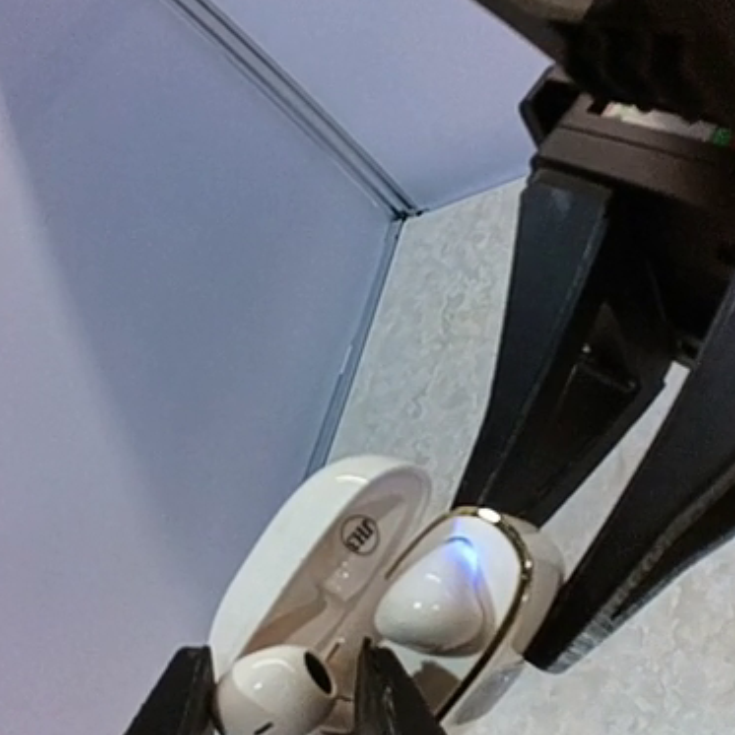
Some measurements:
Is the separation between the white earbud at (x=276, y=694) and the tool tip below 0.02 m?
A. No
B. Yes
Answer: B. Yes
